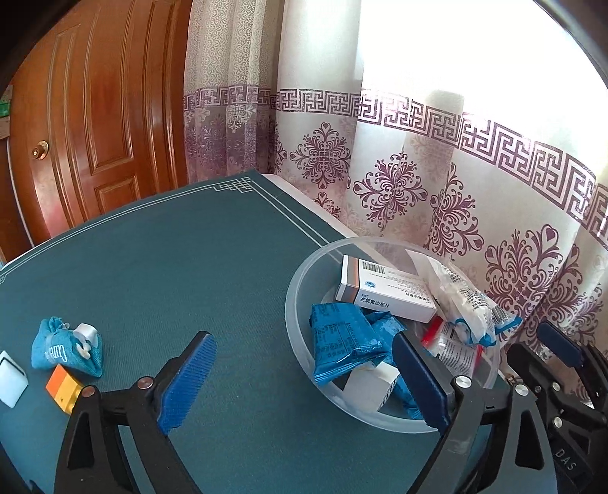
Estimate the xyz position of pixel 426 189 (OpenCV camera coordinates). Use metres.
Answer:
(0.192, -0.124, 0.323)

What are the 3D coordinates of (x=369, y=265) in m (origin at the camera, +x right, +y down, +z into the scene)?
(0.071, -0.001, 0.251)

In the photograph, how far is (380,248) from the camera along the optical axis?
0.281m

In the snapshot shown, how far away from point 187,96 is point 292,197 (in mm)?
430

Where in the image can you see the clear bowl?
(300,300)

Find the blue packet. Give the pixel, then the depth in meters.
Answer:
(344, 344), 0.142 meters

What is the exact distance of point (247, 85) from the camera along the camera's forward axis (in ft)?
1.248

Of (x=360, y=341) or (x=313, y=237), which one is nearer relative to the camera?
(x=360, y=341)

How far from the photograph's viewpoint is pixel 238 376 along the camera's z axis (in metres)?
0.172

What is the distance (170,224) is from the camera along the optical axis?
32.2cm

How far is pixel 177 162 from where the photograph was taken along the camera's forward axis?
0.771 meters

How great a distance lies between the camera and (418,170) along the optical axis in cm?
31.6

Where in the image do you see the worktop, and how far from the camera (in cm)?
(182, 274), 25.0 cm

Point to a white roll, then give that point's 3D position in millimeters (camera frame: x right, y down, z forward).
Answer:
(461, 304), at (137, 33, 172)

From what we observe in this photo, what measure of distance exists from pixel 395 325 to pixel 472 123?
236 mm

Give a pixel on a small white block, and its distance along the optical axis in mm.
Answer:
[370, 382], 141 mm

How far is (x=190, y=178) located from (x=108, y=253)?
416 mm

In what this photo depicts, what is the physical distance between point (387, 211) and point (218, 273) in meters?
0.259

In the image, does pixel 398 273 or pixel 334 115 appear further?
pixel 334 115

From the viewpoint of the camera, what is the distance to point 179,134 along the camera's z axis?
2.318ft

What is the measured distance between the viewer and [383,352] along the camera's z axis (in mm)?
139

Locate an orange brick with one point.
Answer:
[64,384]

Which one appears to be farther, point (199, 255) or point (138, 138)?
point (138, 138)
